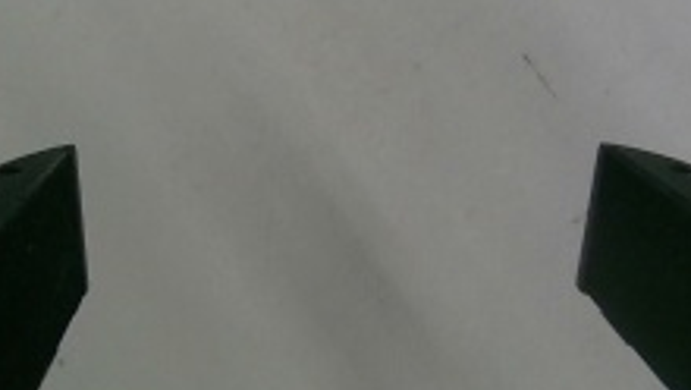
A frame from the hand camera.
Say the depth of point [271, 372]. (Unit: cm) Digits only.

18.3

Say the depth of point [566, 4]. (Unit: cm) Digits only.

19.3

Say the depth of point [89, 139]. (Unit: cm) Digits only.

18.5

